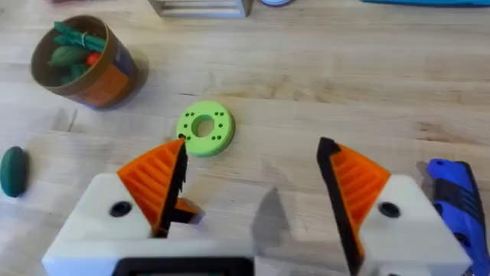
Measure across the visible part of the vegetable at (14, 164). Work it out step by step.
Physical size ~ 8.8 cm
Edge pixels: (14, 146), (14, 197)
Size in the image = 197 - 146 = 51 px
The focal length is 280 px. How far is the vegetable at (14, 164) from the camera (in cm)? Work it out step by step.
Depth = focal length * physical size / size in the image = 280 * 8.8 / 51 = 48.3 cm
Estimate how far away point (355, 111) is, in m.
0.405
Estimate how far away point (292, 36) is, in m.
0.473
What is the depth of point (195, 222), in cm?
39.6
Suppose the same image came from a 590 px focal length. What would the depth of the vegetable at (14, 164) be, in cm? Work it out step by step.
Depth = focal length * physical size / size in the image = 590 * 8.8 / 51 = 101.8 cm
